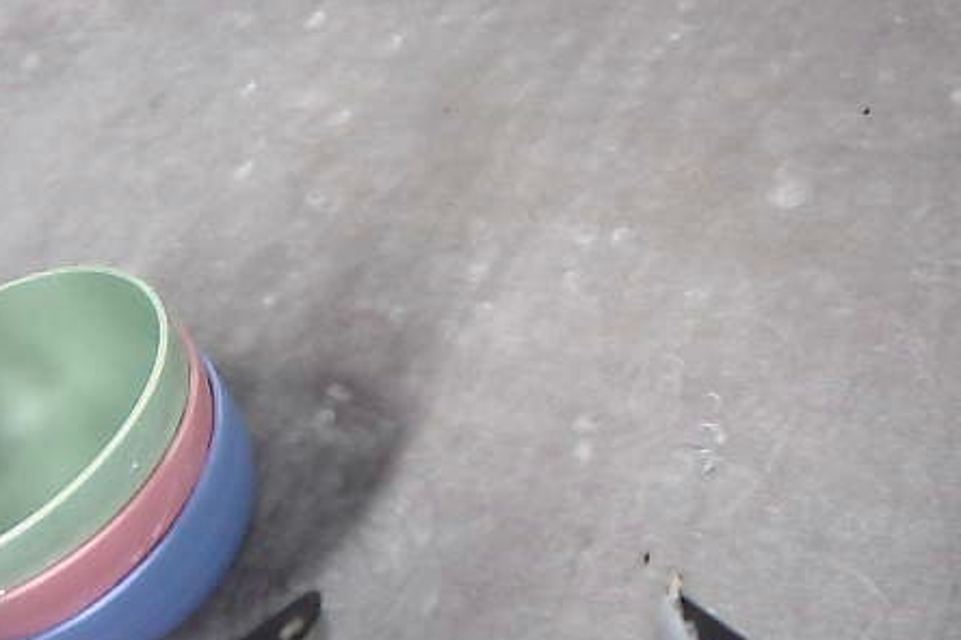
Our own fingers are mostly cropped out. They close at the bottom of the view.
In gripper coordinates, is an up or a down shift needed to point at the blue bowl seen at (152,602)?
Down
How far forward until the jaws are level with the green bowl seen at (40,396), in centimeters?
27.5cm
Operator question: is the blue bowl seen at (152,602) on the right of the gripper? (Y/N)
N
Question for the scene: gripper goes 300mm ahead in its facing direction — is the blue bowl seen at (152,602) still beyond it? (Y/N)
N
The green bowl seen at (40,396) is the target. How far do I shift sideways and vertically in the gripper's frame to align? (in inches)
Left 7.5in, down 2.6in
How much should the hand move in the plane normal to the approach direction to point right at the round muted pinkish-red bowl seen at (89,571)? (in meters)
Left 0.131m, down 0.087m
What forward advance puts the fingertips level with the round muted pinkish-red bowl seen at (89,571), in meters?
0.165m
